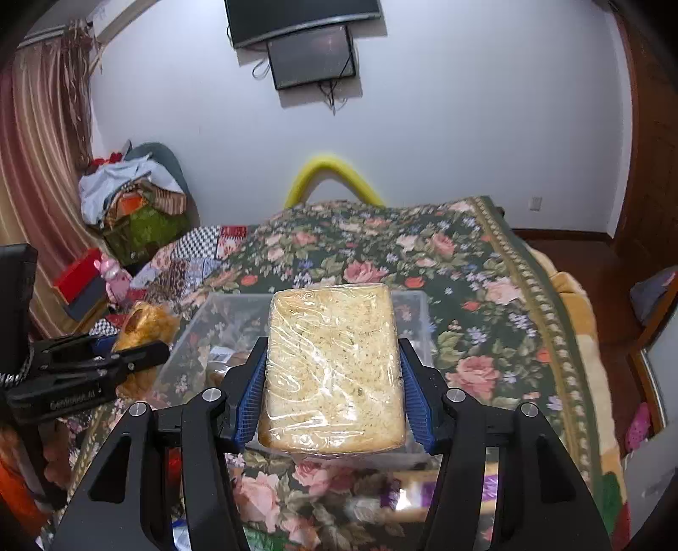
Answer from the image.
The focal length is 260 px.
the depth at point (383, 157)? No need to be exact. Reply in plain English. Its depth is about 1.2 metres.
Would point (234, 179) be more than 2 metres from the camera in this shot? no
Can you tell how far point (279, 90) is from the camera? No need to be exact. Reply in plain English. Estimated at 1.1 metres.
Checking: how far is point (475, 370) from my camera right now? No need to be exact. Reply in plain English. Approximately 0.2 metres.
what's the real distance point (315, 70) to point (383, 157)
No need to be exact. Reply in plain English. 0.6 metres or so.
